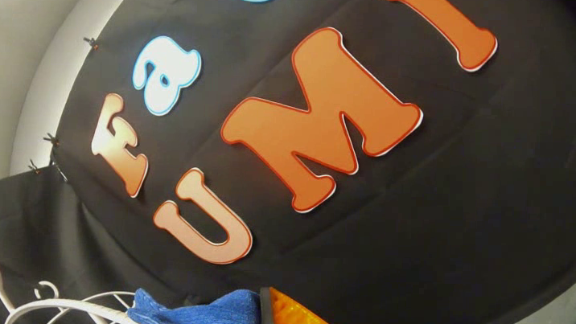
lens-to-surface at (73, 244) distance: 72.7cm
range to the surface at (426, 91): 50.0cm
farther of the surface at (440, 162) and the surface at (253, 244): the surface at (253, 244)
the surface at (192, 293)-the surface at (346, 0) closer to camera: the surface at (346, 0)
